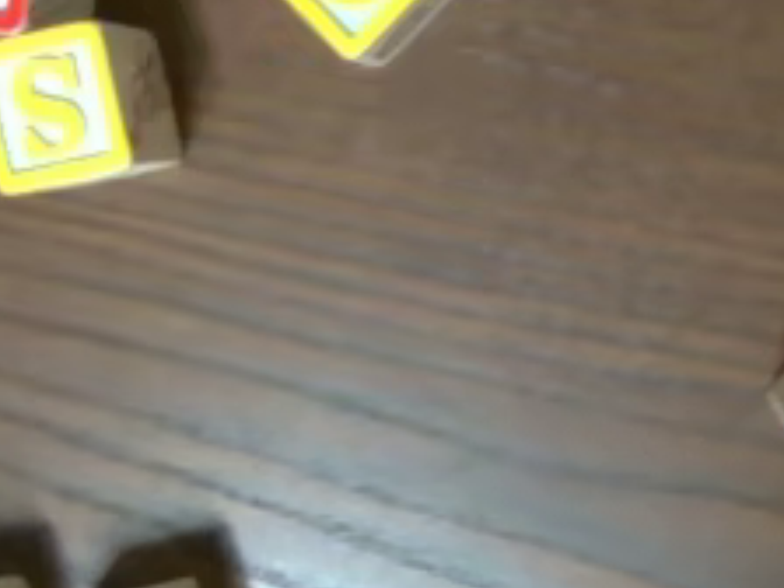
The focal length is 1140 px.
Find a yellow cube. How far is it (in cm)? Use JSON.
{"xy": [68, 82], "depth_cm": 22.5}
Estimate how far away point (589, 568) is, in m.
0.264
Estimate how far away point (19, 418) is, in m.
0.273
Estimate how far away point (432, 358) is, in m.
0.258
